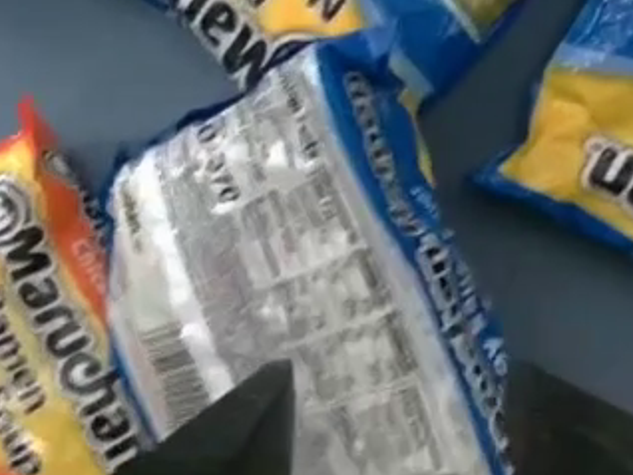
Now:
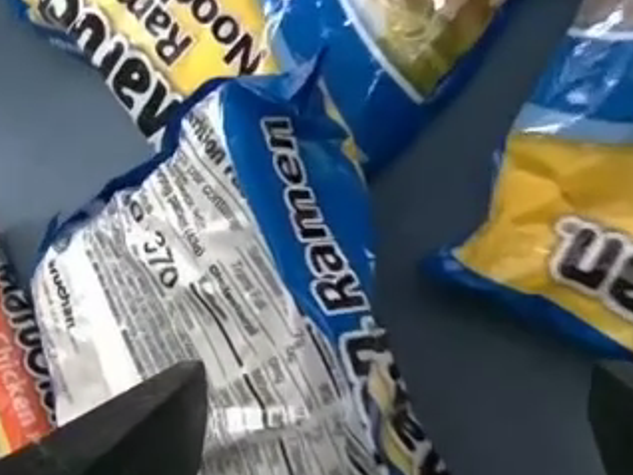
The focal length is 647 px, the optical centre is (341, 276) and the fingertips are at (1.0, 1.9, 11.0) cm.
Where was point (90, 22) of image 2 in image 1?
out of view
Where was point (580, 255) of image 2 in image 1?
[604, 168]
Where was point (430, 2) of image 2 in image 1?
out of view
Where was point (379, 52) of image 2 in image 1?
out of view
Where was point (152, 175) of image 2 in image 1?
[228, 111]
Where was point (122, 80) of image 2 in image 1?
[209, 22]
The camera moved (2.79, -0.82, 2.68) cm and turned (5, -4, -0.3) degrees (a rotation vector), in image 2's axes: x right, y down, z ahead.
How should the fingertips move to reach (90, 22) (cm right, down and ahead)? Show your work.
Match in image 1: out of view, so can't triangulate
Estimated depth ~ 15.0 cm
Right of the camera = (x - centre x) * depth / focal length = (90 - 341) * 15.0 / 647 = -5.8 cm
Down from the camera = (y - centre y) * depth / focal length = (22 - 276) * 15.0 / 647 = -5.9 cm
Offset = (right, down, depth) - fingertips = (-5.8, -5.9, 15.0) - (1.0, 1.9, 11.0) = (-6.8, -7.8, 4.0) cm
Between the fingers? no
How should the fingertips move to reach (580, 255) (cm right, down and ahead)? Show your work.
Match in image 1: (604, 168)
Lens distortion: small
Without the rotation = (604, 168) rotated by (-5, 4, 0.3) degrees = (656, 224)
Disparity in x = 656 - 580 = 76 px
Pixels from centre = 656 - 341 = 315 px
Depth = (focal length * move right - pixels from centre * move ahead) / disparity = (647 * 2.79 - 315 * 2.68) / 76 = (1805.13 - 844.2) / 76 = 960.93 / 76 = 12.6 cm
Right of the camera = (x - centre x) * depth / focal length = (580 - 341) * 12.6 / 647 = 4.7 cm
Down from the camera = (y - centre y) * depth / focal length = (255 - 276) * 12.6 / 647 = -0.4 cm
Offset = (right, down, depth) - fingertips = (4.7, -0.4, 12.6) - (1.0, 1.9, 11.0) = (3.7, -2.3, 1.6) cm
Between the fingers? no
